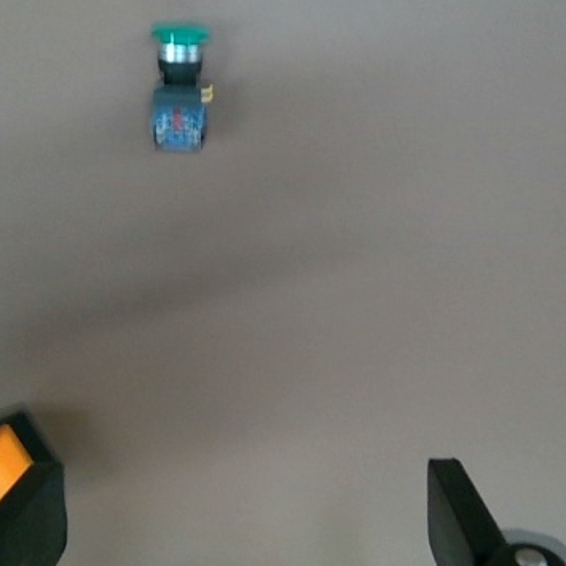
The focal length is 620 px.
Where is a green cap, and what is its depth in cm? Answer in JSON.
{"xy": [165, 32], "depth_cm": 40.7}
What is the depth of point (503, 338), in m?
0.50
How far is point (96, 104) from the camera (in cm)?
43.4
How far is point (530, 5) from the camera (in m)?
0.41
